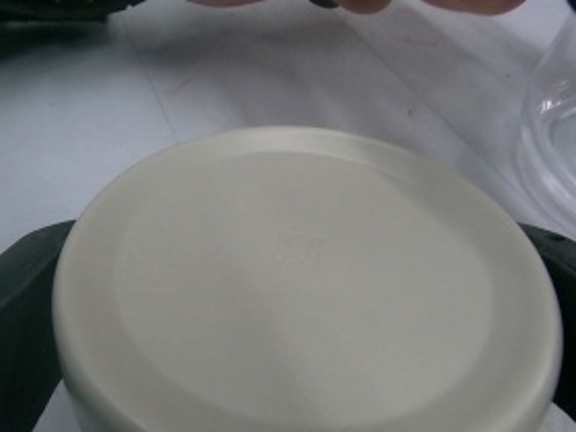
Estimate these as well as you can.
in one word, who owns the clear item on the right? unknown
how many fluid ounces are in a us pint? 16 fluid ounces
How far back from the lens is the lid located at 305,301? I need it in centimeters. Around 6.6cm
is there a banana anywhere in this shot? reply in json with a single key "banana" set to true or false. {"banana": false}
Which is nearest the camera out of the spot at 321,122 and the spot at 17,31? The spot at 321,122
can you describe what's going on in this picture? a round, cream-coloured object with a smooth flat top fills most of the view, with dark gripper parts on either side of it. behind it is a whitish surface with a clear, see-through item at the right edge. a bit of someone's fingers shows at the top.
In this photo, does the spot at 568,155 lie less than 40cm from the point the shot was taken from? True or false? True
